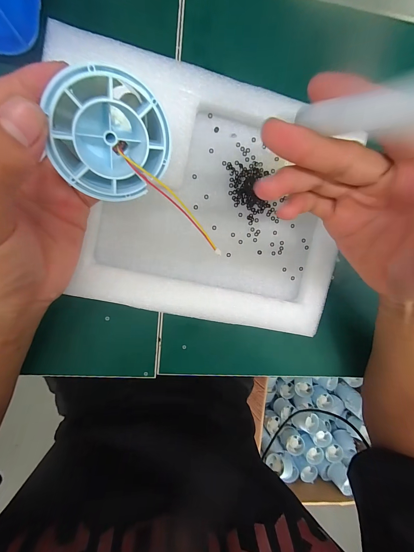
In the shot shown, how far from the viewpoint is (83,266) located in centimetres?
19.1

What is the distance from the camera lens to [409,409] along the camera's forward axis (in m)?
0.208

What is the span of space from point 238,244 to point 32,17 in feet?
0.749

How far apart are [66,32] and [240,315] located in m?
0.239

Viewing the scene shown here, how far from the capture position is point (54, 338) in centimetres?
22.0

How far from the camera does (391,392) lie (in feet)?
0.703

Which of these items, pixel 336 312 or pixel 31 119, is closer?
pixel 31 119

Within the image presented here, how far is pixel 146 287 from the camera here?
0.208 m

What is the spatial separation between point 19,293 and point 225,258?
0.148 metres

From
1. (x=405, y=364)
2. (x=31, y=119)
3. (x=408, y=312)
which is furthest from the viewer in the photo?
(x=405, y=364)

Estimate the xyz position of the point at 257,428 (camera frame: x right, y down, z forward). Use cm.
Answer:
(12.2, 36.6, 59.2)

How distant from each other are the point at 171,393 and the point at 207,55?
0.385 metres

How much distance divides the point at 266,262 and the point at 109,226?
14.0 centimetres

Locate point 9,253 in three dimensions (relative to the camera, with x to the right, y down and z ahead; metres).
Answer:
(-0.094, -0.011, 0.117)

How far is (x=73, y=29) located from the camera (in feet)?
0.554

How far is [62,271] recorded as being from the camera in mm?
168

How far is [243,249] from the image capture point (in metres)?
0.221

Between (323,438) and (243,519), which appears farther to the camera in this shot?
(323,438)

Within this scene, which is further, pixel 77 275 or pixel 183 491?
pixel 183 491

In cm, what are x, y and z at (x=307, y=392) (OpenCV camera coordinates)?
(29.9, 34.6, 73.4)

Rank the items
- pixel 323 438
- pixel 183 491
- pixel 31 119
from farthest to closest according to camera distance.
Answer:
pixel 323 438 → pixel 183 491 → pixel 31 119

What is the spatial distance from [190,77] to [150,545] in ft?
1.113

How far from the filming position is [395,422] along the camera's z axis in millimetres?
221
